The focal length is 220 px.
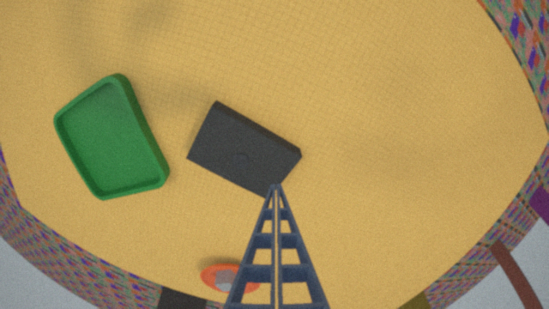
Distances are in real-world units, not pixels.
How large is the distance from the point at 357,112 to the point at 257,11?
16.1cm

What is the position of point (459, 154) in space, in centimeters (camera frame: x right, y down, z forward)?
(30.7, 0.1, 28.3)

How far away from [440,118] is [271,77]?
0.242m

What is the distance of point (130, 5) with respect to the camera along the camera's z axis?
18.1 centimetres

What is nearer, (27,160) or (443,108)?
(443,108)

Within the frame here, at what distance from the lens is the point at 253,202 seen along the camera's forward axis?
1.039ft

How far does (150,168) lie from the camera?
0.932ft

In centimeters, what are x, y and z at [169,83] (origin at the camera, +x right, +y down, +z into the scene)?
(-12.2, -8.2, 23.1)

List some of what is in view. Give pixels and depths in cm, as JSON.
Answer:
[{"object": "box", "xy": [245, 139], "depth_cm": 24.2}, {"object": "tray", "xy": [111, 140], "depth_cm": 26.1}, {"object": "cube", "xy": [225, 279], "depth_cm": 38.1}]

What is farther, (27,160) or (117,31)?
(27,160)

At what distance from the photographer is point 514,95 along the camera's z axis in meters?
0.225

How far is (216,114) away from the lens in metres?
0.227

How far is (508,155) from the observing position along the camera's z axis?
11.30 inches

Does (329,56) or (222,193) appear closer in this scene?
(329,56)

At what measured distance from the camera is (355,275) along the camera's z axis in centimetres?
43.3

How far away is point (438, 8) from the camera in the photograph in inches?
7.12

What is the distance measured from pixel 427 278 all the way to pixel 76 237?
0.998 metres

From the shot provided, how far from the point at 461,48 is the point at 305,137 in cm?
25.6
